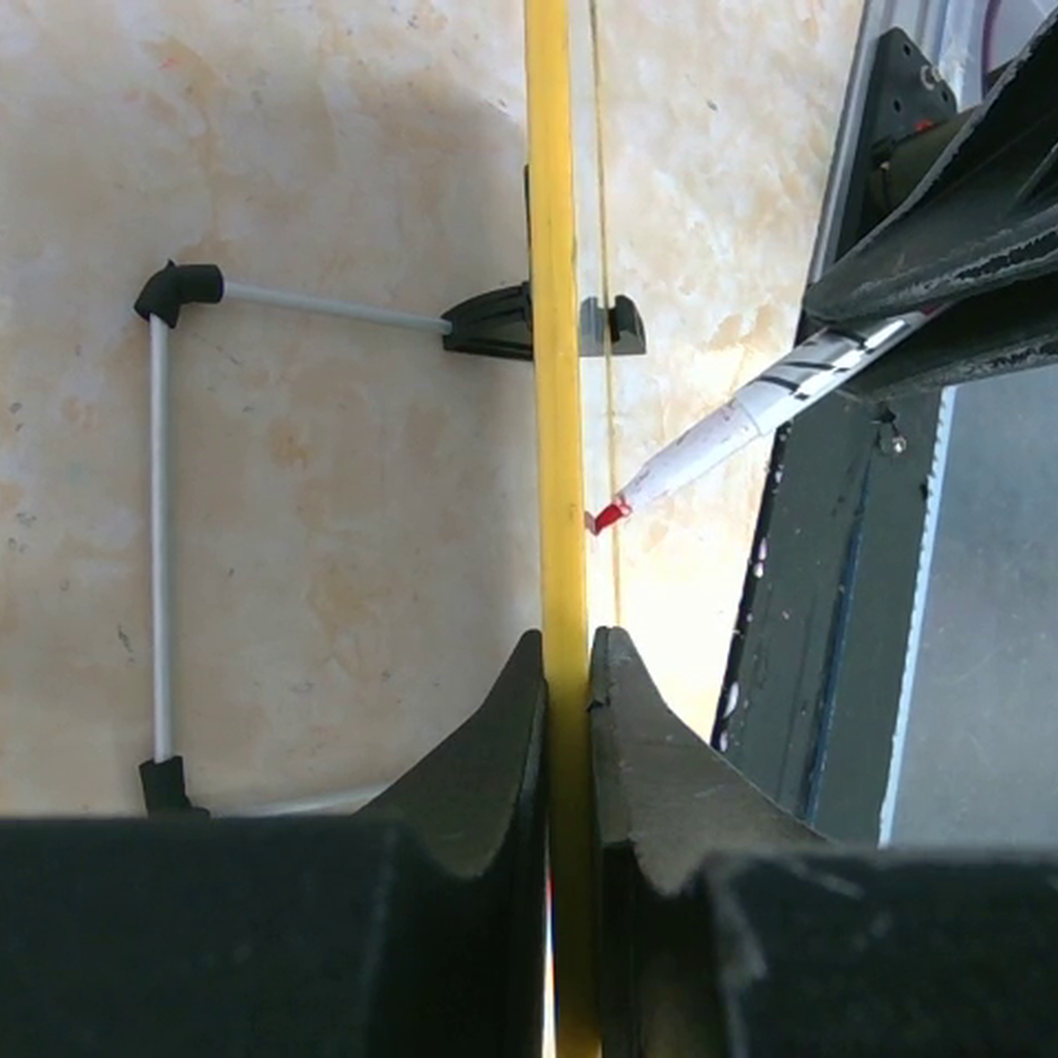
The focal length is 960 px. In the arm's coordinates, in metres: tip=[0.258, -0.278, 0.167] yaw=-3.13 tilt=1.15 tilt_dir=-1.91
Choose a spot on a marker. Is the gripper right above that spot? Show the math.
Marker: at (836, 353)
Going straight down, the gripper lands at: (243, 664)
Error right in the image: about 0.047 m
Error up in the image: about 0.053 m
Image right, in the arm's axes = (cos(yaw), sin(yaw)) = (cos(-3.13), sin(-3.13)) = (-1.000, -0.012)
Image up, in the arm's axes = (-sin(yaw), cos(yaw)) = (0.012, -1.000)
Move = error right * image right + error up * image up = 0.047 * (-1.000, -0.012) + 0.053 * (0.012, -1.000) = (-0.046, -0.054) m
Target = tip + move = (0.258, -0.278) + (-0.046, -0.054) = (0.212, -0.332) m
Distance to move = sqrt((-0.046)^2 + (-0.054)^2) = 0.071 m
Lined up (within 0.02 m)? 0.071 >= 0.02, so no
